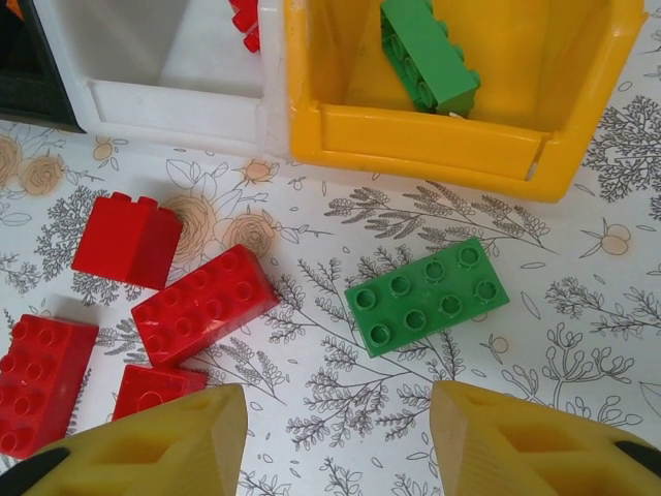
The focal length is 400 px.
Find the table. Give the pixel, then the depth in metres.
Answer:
(578, 341), 0.175 metres

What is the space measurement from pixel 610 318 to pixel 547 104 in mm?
99

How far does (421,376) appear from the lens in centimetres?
18.3

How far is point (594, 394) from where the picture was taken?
0.555ft

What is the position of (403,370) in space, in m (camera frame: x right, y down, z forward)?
(0.032, 0.056, 0.185)

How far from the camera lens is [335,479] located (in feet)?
0.584

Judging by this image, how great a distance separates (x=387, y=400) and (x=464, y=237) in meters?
0.085

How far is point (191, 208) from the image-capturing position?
225mm

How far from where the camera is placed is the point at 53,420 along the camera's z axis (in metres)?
0.196

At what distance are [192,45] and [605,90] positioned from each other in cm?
22.7

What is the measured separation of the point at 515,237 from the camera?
19.1 centimetres

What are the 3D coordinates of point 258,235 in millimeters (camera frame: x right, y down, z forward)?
(-40, -7, 214)

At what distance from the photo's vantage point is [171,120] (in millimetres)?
198

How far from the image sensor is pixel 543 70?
0.657 feet

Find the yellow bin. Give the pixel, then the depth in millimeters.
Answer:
(413, 145), 170 millimeters

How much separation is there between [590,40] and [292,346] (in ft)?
0.566

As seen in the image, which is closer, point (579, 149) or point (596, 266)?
point (579, 149)

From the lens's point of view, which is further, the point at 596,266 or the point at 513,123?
the point at 513,123

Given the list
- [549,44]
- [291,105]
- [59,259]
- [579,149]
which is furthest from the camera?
[59,259]
